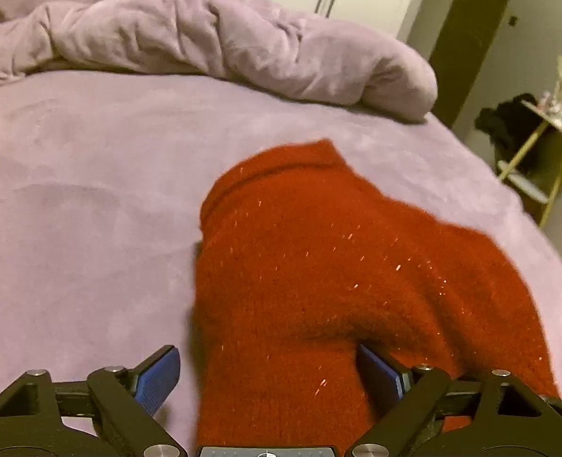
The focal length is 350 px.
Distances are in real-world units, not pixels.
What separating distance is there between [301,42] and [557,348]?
2.191 ft

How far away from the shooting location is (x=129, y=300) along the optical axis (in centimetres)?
21.0

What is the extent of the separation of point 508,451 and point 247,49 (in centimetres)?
67.7

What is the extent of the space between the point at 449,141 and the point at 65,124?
77.2cm

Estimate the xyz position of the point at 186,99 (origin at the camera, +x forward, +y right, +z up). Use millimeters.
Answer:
(515, -144, 204)

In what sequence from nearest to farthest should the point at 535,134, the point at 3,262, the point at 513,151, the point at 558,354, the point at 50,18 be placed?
the point at 3,262
the point at 558,354
the point at 50,18
the point at 535,134
the point at 513,151

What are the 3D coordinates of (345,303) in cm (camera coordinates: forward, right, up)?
(13.0, 2.5, -2.8)

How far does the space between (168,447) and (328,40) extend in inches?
28.29

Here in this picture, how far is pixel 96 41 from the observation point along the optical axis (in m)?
0.539

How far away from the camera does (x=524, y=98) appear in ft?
5.604

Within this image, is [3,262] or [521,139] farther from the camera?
[521,139]

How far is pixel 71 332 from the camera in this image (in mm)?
179

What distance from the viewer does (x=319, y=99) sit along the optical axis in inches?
25.96

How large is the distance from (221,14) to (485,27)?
300.8 cm

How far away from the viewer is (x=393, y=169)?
0.495 m

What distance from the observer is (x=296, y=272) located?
14.2cm

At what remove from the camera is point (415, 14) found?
1.623 metres

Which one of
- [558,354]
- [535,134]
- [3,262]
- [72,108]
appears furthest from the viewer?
[535,134]

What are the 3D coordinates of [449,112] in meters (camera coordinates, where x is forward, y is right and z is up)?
(2.875, 1.542, 1.091)

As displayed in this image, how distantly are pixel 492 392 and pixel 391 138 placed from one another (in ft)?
1.951

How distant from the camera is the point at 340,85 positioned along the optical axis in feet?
2.127

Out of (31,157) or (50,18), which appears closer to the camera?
(31,157)

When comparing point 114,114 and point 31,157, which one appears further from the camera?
point 114,114
